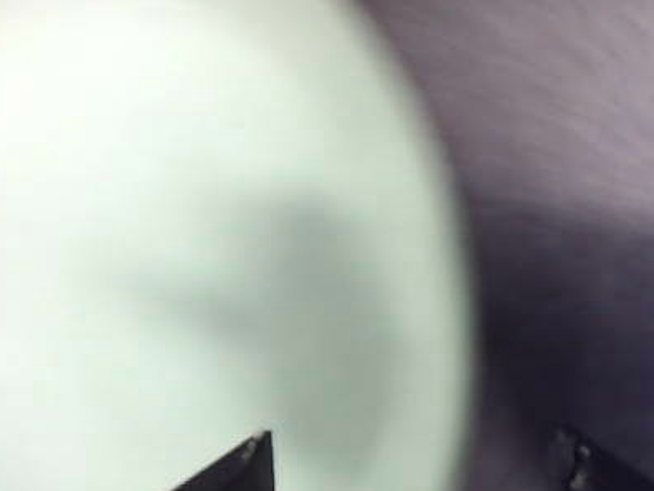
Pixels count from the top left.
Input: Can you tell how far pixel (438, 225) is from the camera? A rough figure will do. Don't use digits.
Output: One hundred sixty-three millimetres.
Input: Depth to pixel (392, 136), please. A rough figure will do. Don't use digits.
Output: One hundred sixty-five millimetres.
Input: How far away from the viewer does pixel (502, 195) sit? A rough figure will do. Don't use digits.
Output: One hundred sixty millimetres.
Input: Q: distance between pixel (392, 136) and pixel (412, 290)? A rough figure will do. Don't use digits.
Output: Thirty-four millimetres.
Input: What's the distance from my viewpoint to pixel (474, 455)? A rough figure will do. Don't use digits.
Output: One hundred sixty-nine millimetres.
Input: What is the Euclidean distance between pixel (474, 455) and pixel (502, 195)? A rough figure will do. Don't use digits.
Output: Sixty-one millimetres.
